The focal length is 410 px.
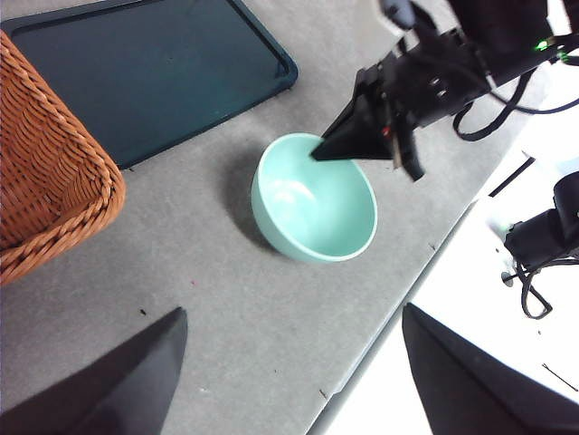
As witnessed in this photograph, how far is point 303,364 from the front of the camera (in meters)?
0.345

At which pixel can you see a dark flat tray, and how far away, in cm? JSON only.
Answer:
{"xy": [155, 63], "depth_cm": 40.5}

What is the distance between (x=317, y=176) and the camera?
1.342 ft

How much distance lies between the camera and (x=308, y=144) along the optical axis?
0.387 m

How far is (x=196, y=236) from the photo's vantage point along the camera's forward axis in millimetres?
351

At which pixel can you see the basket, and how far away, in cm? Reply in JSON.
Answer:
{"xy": [45, 173], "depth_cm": 29.7}

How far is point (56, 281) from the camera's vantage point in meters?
0.291

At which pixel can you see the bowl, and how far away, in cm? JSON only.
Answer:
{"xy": [312, 204], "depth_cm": 41.5}

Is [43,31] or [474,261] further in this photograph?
[474,261]

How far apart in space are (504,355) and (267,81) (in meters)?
0.401

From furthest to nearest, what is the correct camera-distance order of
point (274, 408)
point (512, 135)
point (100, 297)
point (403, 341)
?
point (512, 135)
point (403, 341)
point (274, 408)
point (100, 297)

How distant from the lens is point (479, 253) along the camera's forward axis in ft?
1.659

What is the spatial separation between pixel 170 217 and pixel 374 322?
0.212 m

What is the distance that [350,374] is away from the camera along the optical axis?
0.365 metres

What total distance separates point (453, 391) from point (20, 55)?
1.092 feet

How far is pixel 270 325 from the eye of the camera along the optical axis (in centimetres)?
34.7

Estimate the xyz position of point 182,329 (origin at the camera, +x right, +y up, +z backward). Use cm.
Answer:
(-3.3, -3.2, -11.8)

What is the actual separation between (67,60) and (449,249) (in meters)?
0.437

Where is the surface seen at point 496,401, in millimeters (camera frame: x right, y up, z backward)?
(36, -33, -74)

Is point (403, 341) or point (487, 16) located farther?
point (403, 341)
